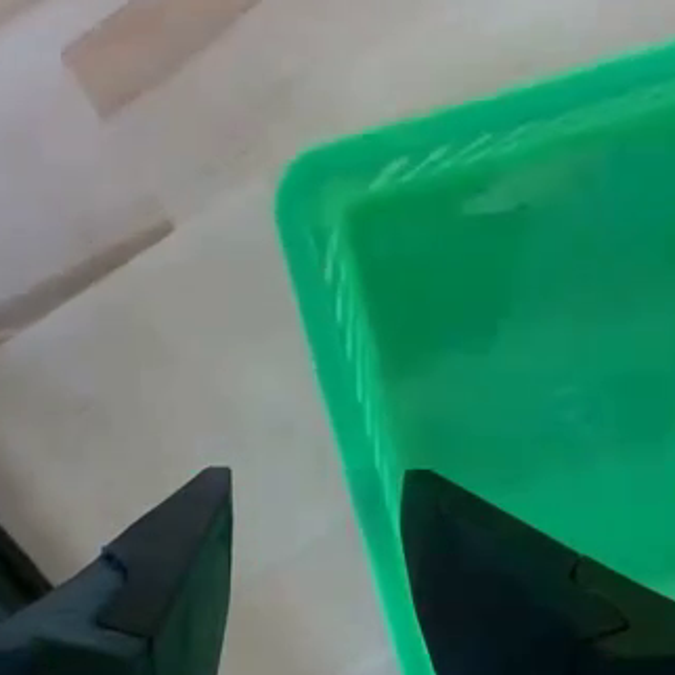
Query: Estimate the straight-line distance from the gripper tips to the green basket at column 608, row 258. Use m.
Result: roughly 0.104 m
